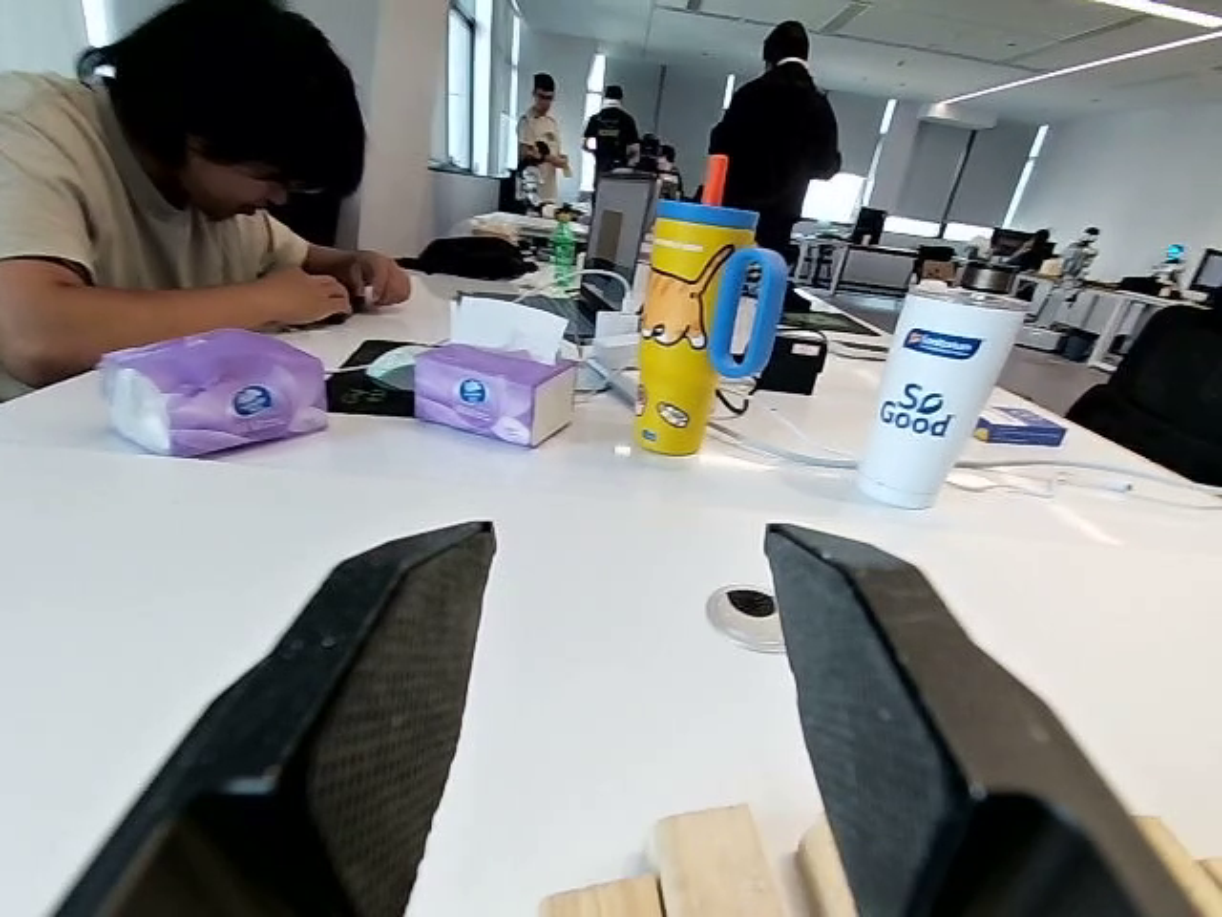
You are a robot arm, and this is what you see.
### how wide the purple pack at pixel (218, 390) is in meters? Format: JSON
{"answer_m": 0.088}

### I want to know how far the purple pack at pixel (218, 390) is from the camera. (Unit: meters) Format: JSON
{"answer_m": 0.420}

